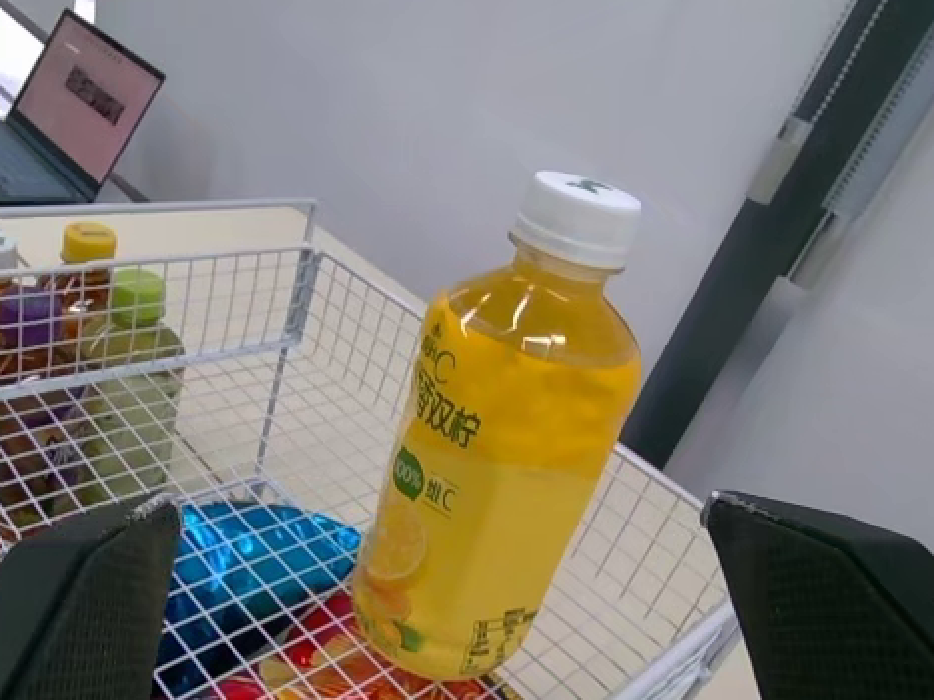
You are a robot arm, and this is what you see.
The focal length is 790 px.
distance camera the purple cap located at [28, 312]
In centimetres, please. 37.2
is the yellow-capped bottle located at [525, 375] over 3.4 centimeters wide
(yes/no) Yes
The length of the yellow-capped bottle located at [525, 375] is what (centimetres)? 16.8
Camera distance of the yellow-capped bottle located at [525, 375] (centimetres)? 21.2
